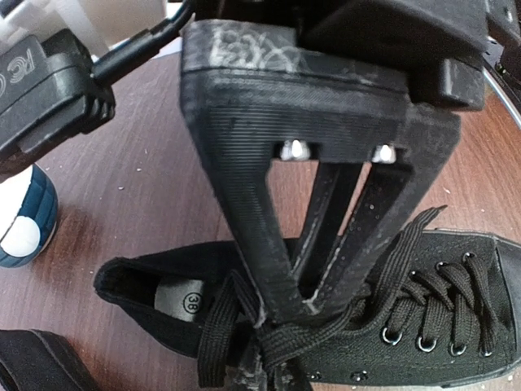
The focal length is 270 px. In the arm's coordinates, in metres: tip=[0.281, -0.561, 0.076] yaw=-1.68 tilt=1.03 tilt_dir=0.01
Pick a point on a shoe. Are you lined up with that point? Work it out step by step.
Shoe: at (433, 319)
Where the gripper would land if it went straight down: (291, 353)
Offset right in the picture ≈ 0.067 m
Offset up in the picture ≈ 0.004 m
Picture right, in the arm's axes = (cos(yaw), sin(yaw)) = (cos(-1.68), sin(-1.68)) = (-0.109, -0.994)
Picture up, in the arm's axes = (-sin(yaw), cos(yaw)) = (0.994, -0.109)
Move = offset right * picture right + offset up * picture up = 0.067 * (-0.109, -0.994) + 0.004 * (0.994, -0.109) = (-0.003, -0.067) m
New position = tip + move = (0.281, -0.561) + (-0.003, -0.067) = (0.278, -0.628) m
Distance to move = sqrt((-0.003)^2 + (-0.067)^2) = 0.067 m
Lined up (within 0.02 m)? 0.067 >= 0.02, so no
